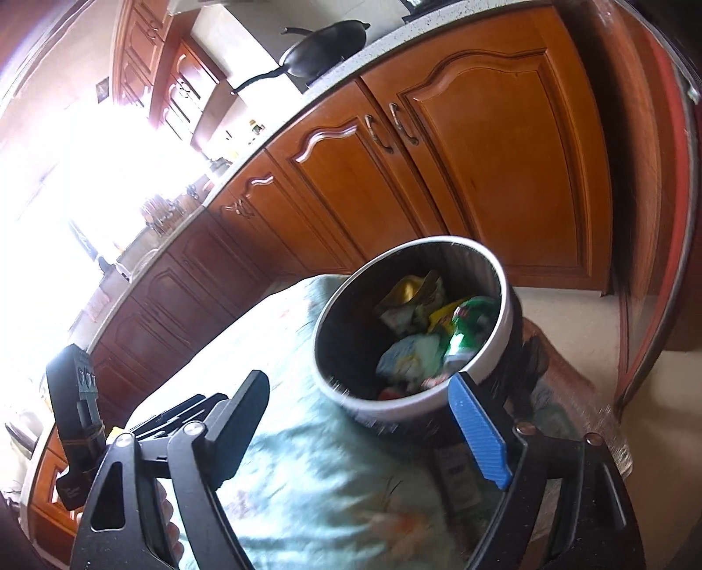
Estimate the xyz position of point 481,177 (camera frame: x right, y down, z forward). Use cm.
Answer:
(28.6, -28.2, 52.3)

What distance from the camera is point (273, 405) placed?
278mm

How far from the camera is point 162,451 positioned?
0.198 ft

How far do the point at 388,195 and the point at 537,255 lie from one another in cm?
44.6

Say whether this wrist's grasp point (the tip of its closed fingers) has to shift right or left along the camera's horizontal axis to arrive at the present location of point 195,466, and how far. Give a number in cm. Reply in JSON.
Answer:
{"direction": "left", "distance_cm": 4.6}

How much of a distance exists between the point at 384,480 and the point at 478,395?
0.130m

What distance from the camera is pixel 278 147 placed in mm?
745

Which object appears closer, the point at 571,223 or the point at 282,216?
the point at 571,223

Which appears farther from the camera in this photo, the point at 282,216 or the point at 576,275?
the point at 282,216

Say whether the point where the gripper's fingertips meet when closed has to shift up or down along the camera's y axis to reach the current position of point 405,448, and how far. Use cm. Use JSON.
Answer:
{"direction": "down", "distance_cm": 8.7}

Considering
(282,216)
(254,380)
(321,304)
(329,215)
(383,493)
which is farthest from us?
(282,216)

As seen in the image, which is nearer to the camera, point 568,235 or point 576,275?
point 568,235

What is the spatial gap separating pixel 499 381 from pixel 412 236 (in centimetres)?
67.4

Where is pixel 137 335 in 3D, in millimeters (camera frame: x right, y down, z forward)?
(-1223, 192, 1145)

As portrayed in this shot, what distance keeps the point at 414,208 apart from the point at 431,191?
3.19 inches

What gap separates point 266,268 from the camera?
1602 millimetres

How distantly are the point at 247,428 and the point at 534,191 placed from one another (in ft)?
2.120

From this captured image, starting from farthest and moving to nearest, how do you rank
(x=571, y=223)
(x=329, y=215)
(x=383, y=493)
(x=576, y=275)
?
(x=329, y=215), (x=576, y=275), (x=571, y=223), (x=383, y=493)

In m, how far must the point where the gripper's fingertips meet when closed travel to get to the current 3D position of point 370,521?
0.117

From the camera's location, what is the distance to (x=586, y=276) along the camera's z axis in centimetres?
53.1

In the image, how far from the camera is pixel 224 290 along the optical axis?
1503 millimetres

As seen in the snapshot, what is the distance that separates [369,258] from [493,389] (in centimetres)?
86.3

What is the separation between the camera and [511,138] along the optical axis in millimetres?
404

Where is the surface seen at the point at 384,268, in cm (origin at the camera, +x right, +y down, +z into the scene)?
(3.5, -4.1, 33.1)

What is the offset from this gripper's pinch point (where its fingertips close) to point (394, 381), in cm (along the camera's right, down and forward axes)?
(3.9, 4.8, 14.5)

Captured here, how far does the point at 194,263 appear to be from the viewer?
1.359 metres

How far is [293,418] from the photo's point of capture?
0.810ft
